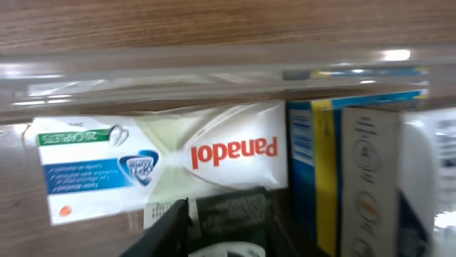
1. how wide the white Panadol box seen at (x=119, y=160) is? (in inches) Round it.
2
